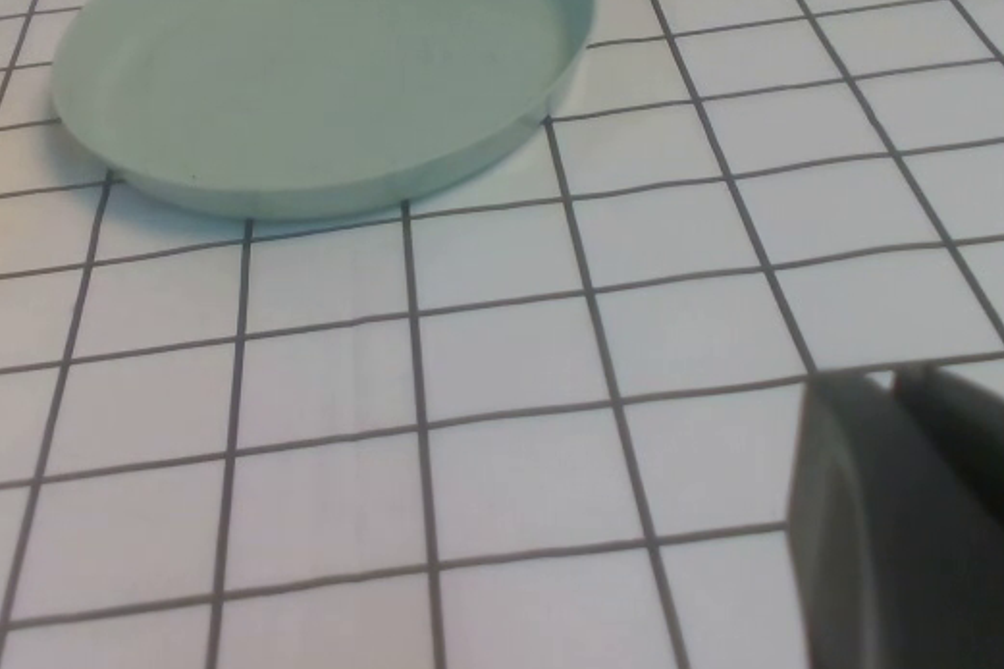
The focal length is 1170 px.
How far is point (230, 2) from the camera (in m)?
0.453
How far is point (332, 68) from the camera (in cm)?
41.2
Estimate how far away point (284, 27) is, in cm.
43.6
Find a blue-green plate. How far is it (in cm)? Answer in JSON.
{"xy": [324, 56], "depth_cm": 41.8}
